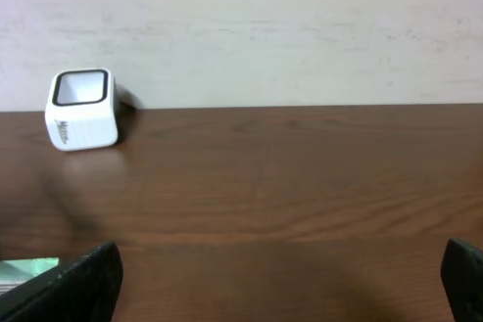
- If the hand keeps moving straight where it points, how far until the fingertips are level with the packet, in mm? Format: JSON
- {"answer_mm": 114}
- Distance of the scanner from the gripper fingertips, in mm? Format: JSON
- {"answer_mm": 443}
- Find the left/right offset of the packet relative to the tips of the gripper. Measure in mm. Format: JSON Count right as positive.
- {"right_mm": -217}
